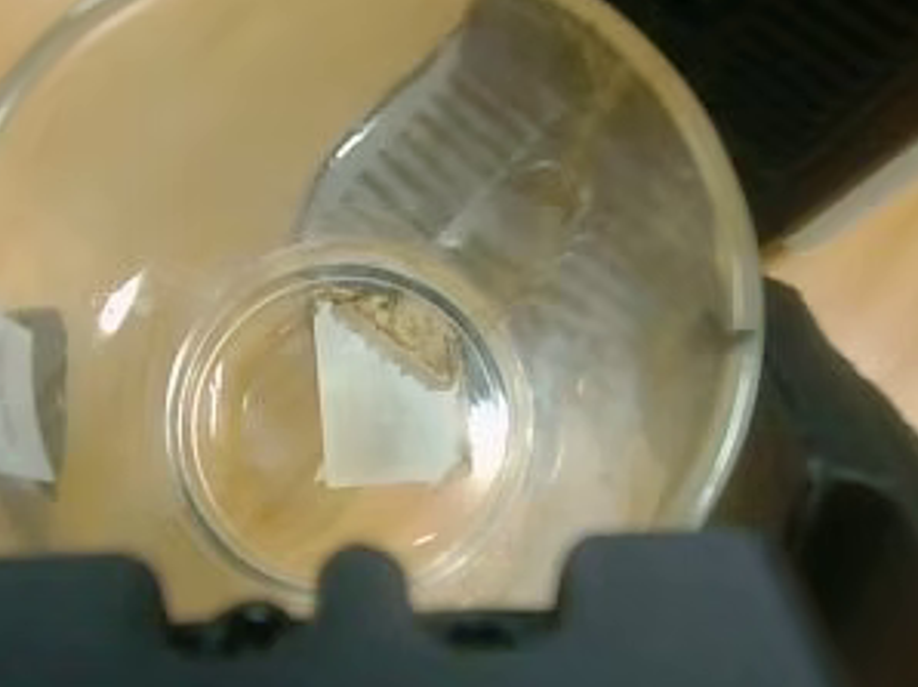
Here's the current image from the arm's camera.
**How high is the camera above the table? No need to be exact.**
22 centimeters

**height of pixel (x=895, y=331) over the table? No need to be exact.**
0 centimeters

